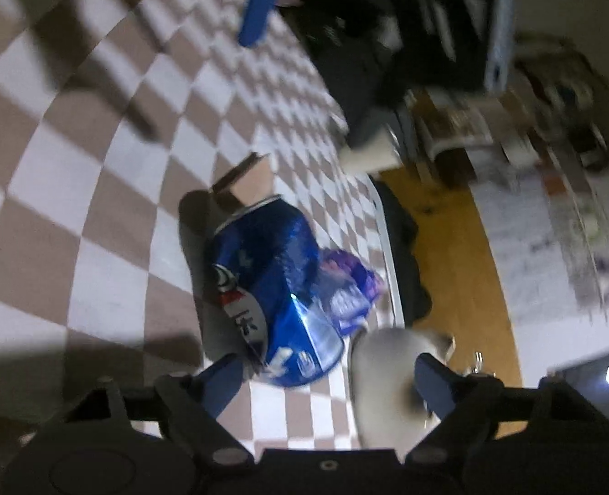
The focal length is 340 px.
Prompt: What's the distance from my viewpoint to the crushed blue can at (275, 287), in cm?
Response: approximately 17.4cm

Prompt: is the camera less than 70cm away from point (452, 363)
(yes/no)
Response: no

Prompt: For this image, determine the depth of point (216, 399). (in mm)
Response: approximately 104mm

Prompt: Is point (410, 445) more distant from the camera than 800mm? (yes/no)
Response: no

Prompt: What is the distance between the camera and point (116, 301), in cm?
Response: approximately 13.1cm

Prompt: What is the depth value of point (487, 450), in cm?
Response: approximately 4.8cm

